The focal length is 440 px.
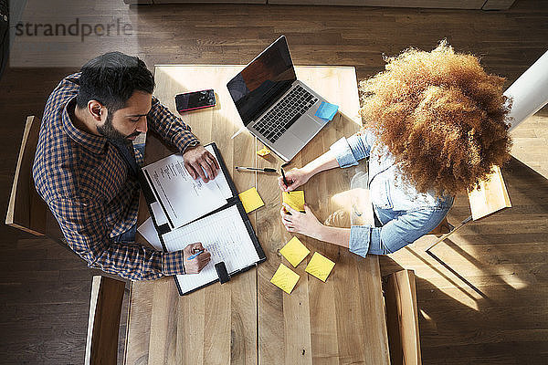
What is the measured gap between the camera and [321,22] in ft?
10.1

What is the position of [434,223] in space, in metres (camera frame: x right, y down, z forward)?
(0.55, 0.14, 1.51)

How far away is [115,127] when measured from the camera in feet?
4.76

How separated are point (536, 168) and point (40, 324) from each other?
290cm

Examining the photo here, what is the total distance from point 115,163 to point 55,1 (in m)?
2.21

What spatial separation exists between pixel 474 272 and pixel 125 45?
8.47ft

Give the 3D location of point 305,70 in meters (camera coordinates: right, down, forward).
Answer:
(0.14, -0.48, 1.92)

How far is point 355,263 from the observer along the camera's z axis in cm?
156

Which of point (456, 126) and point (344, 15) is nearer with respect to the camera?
point (456, 126)

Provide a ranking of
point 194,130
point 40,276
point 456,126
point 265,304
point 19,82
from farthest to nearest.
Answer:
point 19,82 > point 40,276 > point 194,130 > point 265,304 > point 456,126

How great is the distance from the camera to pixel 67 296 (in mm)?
2293

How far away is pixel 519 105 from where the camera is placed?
7.52 ft

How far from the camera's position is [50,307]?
7.46ft

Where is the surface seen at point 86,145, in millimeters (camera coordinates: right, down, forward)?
(-616, -121, 1455)

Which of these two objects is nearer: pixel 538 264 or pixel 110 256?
pixel 110 256

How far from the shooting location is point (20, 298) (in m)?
2.29

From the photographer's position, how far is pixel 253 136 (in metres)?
1.77

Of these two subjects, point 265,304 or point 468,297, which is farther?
point 468,297

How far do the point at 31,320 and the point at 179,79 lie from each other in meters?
1.46

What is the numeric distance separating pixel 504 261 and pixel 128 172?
6.64 ft

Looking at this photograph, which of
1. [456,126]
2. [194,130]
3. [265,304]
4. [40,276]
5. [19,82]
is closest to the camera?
[456,126]

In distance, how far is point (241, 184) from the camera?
1.68 meters

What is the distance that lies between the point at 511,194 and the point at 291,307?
1762 millimetres
